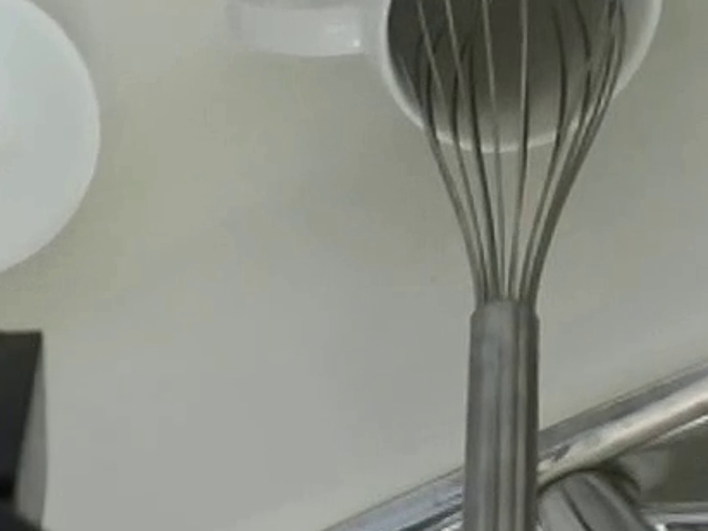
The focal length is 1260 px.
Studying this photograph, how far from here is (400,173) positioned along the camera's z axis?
0.610 m

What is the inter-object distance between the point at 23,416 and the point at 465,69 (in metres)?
0.333

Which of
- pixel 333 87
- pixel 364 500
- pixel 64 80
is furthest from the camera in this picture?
pixel 333 87

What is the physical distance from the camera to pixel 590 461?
0.466 metres

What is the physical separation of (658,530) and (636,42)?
0.540ft

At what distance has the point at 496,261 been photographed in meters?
0.392

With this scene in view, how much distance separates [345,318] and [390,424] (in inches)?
4.28

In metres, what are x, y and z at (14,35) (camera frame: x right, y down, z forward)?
(-0.140, -0.096, 0.507)

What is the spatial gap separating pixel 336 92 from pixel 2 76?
0.499 feet

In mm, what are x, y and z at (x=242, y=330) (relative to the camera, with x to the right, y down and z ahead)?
(-55, 31, 611)

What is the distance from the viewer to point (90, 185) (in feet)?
1.852

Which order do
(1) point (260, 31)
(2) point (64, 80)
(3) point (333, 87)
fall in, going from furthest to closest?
(3) point (333, 87) > (2) point (64, 80) > (1) point (260, 31)

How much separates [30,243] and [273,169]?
11.9cm

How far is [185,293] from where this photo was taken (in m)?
0.601

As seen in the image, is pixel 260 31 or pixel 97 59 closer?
pixel 260 31

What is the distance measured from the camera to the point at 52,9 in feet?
1.710

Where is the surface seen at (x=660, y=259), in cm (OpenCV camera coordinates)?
(11.6, -0.3, 51.4)

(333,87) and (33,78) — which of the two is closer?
(33,78)

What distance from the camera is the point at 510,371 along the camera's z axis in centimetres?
36.7

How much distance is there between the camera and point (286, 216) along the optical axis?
0.602 m

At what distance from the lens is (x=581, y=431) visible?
466mm

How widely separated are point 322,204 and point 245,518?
0.176 meters
